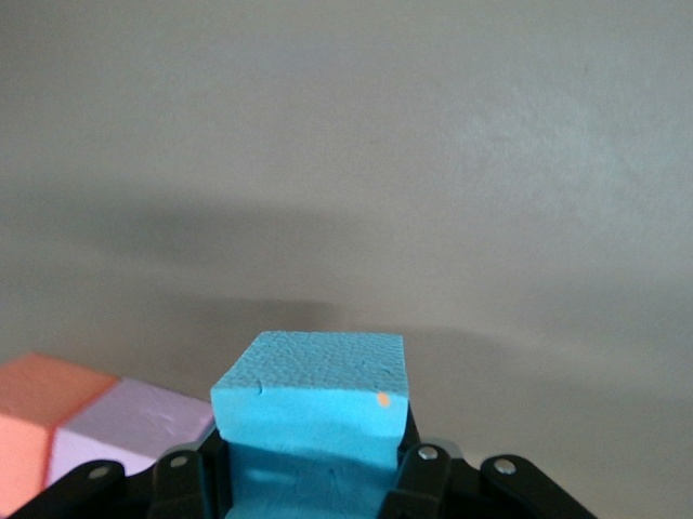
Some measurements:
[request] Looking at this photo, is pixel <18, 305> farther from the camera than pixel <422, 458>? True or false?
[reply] True.
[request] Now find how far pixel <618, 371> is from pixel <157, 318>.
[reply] ~27.2 centimetres.
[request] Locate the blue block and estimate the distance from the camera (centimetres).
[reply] <312, 416>, 11.5 centimetres
